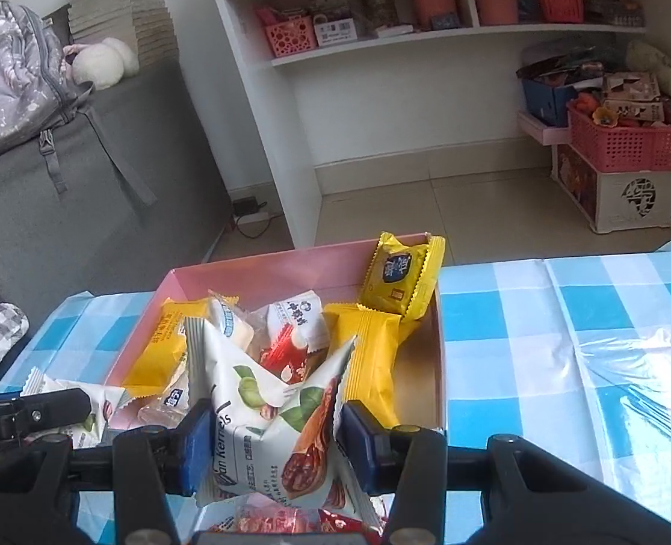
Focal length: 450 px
Estimate the real-world distance between the box at <437, 378> and the white nut packet at <277, 434>.
~16.6 centimeters
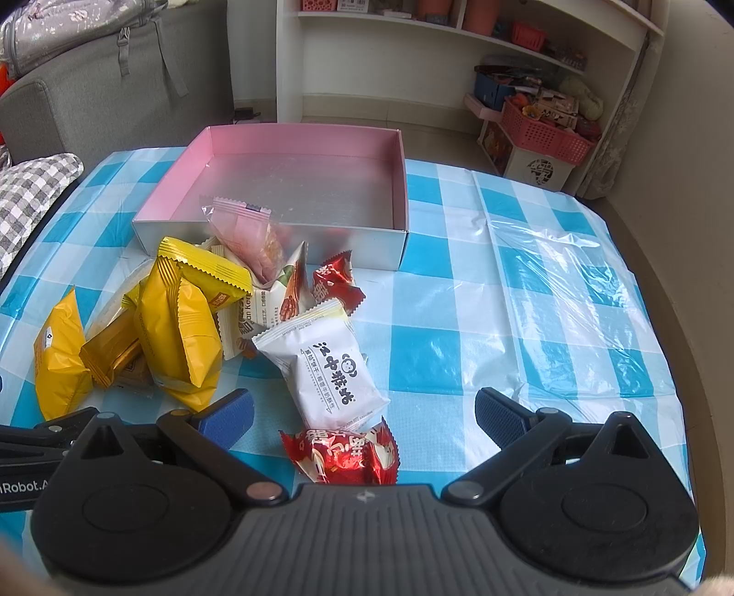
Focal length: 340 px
Estimate the real-world distance between pixel <443, 432> and the white packet at <334, 371>.
~8.7 centimeters
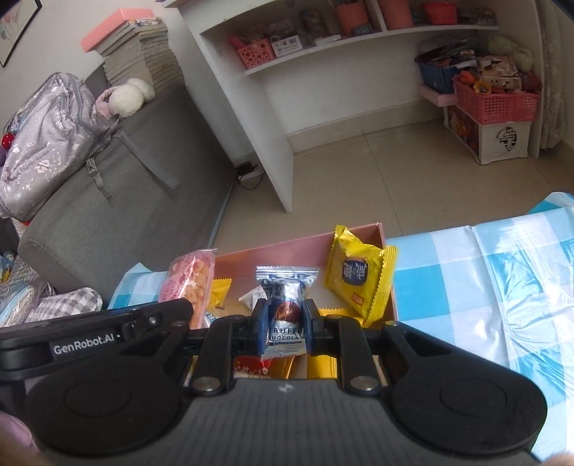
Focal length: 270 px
Estimate the real-world distance between pixel <73, 337> and the dark blue label at <357, 275>.
~19.4 centimeters
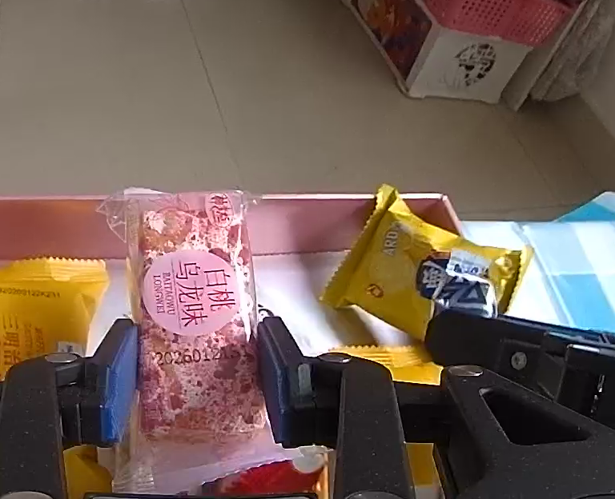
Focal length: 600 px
Estimate the real-world distance between the orange-yellow sandwich-biscuit packet at <26, 324> and the pink snack box at <186, 213>.
~8.6 centimeters
